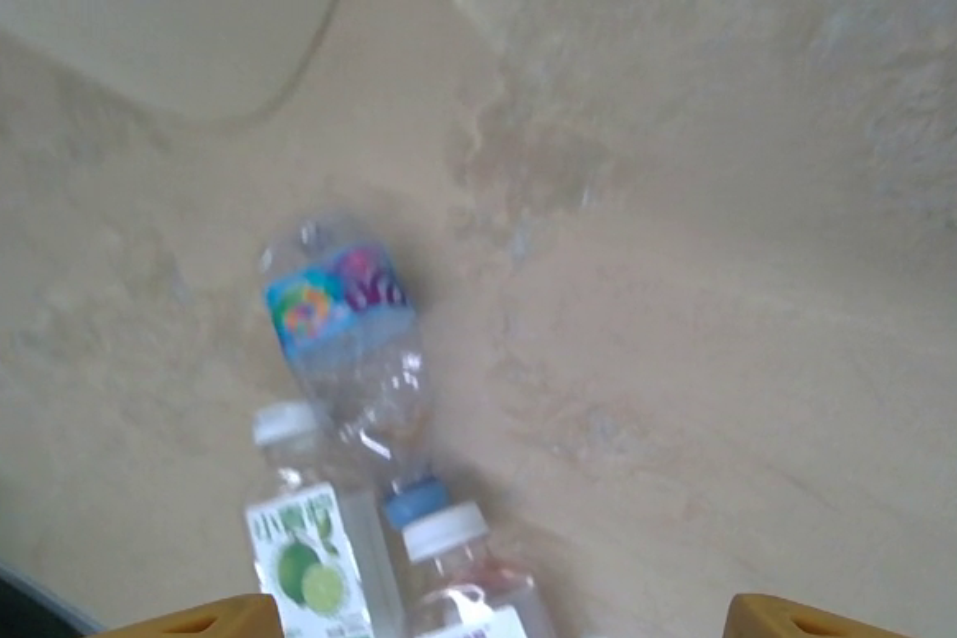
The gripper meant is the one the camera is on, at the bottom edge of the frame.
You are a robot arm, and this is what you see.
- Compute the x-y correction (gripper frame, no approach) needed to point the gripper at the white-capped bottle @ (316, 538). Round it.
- Left 9 centimeters and down 13 centimeters
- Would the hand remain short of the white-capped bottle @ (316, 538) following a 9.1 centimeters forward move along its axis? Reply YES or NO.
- YES
